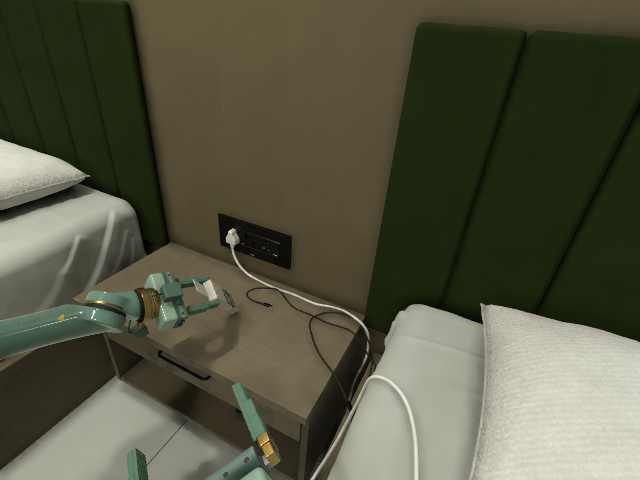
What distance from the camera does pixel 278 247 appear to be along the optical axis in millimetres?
1020

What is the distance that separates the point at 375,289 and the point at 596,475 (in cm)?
54.9

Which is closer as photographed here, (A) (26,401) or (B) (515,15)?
(B) (515,15)

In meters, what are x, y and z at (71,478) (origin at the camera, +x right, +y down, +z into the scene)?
(-0.674, 0.647, 0.979)

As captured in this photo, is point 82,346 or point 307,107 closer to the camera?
point 307,107

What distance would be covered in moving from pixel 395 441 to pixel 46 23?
1.364 meters

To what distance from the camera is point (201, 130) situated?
97.6cm

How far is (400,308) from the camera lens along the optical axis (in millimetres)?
902

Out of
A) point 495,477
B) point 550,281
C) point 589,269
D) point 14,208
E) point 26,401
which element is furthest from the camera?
point 14,208

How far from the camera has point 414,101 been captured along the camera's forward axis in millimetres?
678

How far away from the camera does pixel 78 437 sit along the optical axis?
3.519 ft

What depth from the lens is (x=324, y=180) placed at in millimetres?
873

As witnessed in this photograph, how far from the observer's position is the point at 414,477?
1.669 feet

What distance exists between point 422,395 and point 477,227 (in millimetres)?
342

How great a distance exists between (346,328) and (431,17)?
2.319ft

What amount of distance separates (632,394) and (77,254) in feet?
4.123

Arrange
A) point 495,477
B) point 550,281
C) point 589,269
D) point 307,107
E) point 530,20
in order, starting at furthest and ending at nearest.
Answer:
point 307,107 → point 550,281 → point 589,269 → point 530,20 → point 495,477

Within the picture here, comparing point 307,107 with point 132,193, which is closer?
point 307,107

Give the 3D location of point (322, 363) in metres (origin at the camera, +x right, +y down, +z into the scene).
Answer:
(0.006, 0.291, 0.849)

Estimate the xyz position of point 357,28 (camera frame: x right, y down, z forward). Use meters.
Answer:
(0.072, -0.407, 0.694)

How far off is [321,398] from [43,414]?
860 millimetres

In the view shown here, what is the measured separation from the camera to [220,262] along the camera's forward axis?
3.832 feet

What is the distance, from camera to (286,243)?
100.5 centimetres
